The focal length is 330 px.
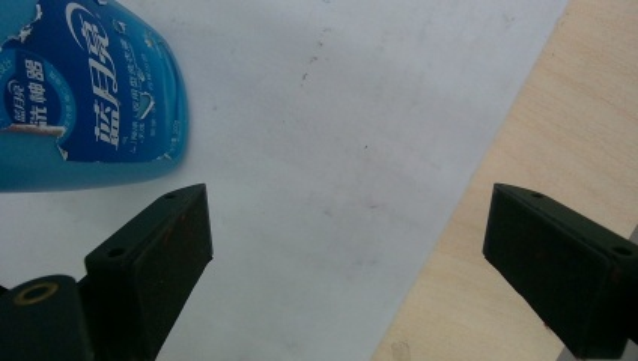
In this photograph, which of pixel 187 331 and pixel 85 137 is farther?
pixel 187 331

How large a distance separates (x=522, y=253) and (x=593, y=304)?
20 millimetres

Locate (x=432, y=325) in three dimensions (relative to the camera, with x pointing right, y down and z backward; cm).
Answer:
(7.7, 9.9, -22.0)

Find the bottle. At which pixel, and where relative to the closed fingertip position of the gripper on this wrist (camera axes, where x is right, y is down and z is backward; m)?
(83,97), offset (-0.092, -0.036, -0.003)

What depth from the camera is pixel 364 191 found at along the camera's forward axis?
0.198m

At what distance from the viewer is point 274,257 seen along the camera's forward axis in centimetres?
20.4

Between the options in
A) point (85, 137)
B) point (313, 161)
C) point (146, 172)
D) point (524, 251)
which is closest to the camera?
point (524, 251)

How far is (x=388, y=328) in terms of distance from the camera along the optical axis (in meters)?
0.220

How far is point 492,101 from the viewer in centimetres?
19.2

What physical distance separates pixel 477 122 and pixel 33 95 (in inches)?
8.01

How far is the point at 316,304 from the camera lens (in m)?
0.205

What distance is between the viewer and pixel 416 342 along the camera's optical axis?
0.726 ft

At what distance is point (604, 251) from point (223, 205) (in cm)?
18.0

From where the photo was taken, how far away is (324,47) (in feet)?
0.633

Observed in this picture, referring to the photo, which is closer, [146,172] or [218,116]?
[146,172]

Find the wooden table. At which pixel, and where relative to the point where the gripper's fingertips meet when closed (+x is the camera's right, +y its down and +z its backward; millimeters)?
(542,128), offset (135, -40, -96)

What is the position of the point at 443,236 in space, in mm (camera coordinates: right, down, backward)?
(82, 38, -216)

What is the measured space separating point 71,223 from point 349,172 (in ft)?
0.590

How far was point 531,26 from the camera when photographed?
7.40 inches
